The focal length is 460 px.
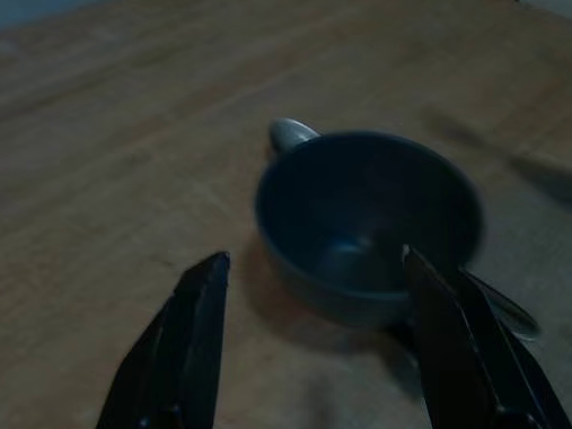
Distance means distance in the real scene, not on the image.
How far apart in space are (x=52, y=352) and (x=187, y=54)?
28.0 centimetres

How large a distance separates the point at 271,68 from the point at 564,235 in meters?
0.251

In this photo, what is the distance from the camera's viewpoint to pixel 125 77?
37.8 centimetres

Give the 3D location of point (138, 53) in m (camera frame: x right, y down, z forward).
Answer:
(-0.130, -0.142, 0.404)

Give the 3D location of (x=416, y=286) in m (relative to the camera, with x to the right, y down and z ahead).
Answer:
(0.028, 0.016, 0.101)

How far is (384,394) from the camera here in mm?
204

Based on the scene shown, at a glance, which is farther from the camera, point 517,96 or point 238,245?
point 517,96

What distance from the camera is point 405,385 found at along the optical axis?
208mm

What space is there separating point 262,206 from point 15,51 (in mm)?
339

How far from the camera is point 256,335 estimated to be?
0.728ft

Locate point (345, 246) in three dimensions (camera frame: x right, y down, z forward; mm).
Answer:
(31, 17, 241)

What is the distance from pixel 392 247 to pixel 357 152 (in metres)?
0.052

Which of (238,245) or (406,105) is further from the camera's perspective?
(406,105)

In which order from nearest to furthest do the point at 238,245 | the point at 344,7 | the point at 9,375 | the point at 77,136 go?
the point at 9,375 < the point at 238,245 < the point at 77,136 < the point at 344,7

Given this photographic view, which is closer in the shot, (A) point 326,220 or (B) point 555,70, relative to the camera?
(A) point 326,220

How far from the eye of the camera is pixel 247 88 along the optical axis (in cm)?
36.8

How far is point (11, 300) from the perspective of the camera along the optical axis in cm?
23.2

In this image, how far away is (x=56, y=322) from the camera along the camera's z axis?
0.225 m

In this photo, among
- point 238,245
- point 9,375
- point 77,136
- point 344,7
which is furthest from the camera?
point 344,7

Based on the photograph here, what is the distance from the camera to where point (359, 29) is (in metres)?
0.439

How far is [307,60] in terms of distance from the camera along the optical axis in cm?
39.8

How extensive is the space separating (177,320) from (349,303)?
106 mm
